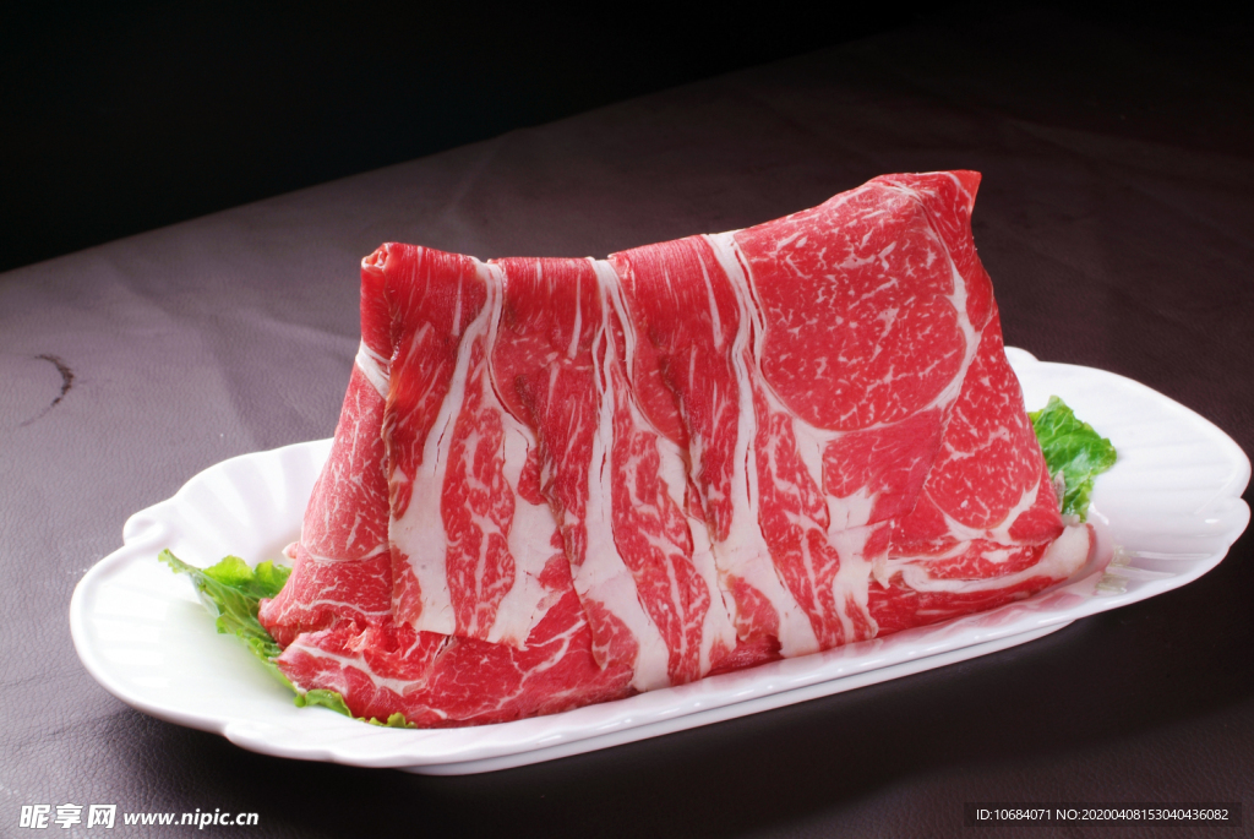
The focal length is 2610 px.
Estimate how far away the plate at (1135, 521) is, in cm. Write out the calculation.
Opposite edges: (72, 644), (1247, 485)
Physical size ≈ 39.4 cm
Size in the image = √((1247 - 72)² + (644 - 485)²) = 1186 px
Distance from the camera = focal length × physical size / size in the image = 2610 × 39.4 / 1186 = 86.7 cm
